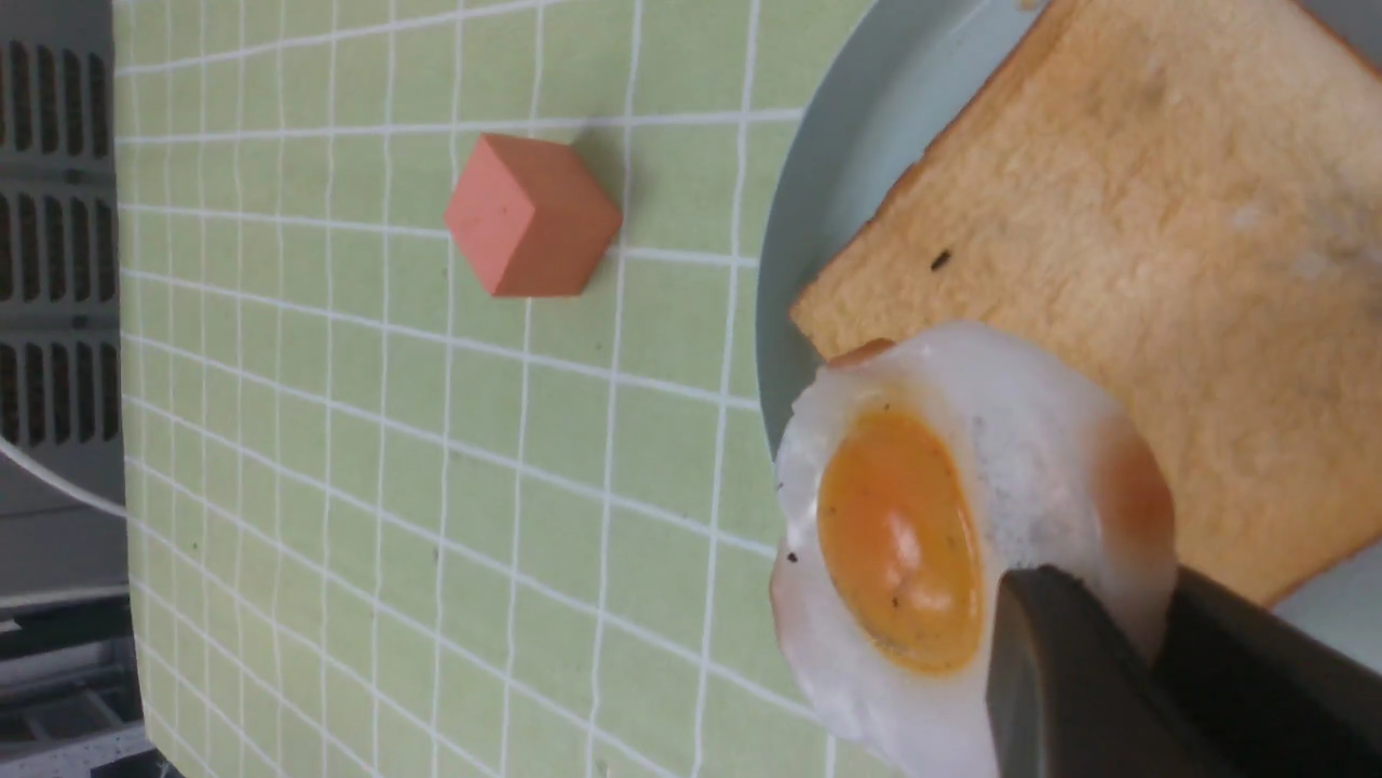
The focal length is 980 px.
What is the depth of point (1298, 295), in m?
0.169
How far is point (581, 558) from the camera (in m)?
0.336
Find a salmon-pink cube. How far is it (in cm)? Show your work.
Pixel: (534, 219)
Edge pixels: (457, 184), (602, 256)
Span in pixels = sqrt((602 - 457)^2 + (256 - 184)^2) = 162 px
Actual span ≈ 5.0 cm
Depth = focal length * actual span / span in pixels = 980 * 5.0 / 162 = 30.2 cm
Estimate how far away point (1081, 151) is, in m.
0.194
